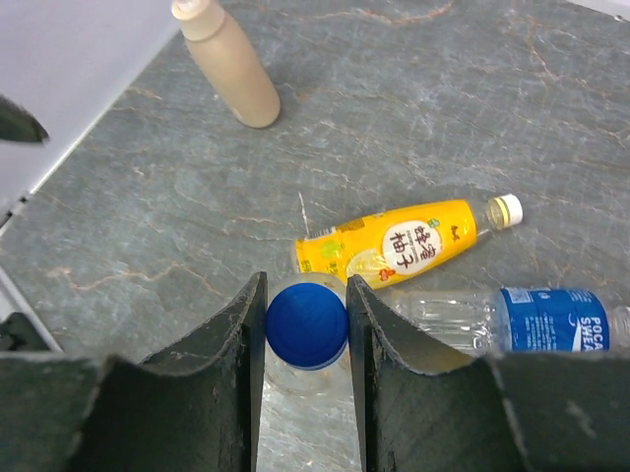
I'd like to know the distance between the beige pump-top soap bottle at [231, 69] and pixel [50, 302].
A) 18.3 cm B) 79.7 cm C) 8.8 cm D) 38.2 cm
D

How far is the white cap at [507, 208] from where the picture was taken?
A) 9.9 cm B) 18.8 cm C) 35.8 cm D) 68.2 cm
C

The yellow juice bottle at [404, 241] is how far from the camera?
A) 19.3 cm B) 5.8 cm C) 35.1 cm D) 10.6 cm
C

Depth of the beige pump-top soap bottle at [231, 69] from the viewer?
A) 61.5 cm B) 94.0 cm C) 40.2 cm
C

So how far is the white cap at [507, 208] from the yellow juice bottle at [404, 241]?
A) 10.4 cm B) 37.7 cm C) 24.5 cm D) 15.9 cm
A

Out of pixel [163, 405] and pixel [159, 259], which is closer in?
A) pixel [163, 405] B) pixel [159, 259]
A

